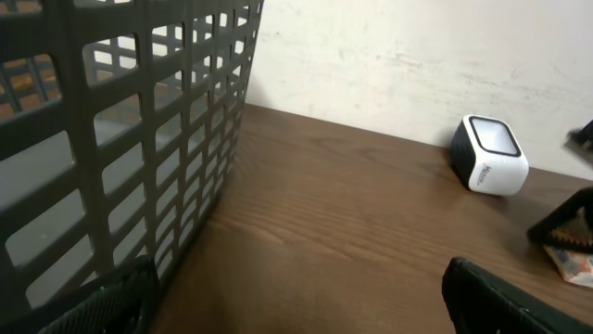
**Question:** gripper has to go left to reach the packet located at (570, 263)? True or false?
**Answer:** False.

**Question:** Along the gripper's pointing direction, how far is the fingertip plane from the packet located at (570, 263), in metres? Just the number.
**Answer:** 0.193

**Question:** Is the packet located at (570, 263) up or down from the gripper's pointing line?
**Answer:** down

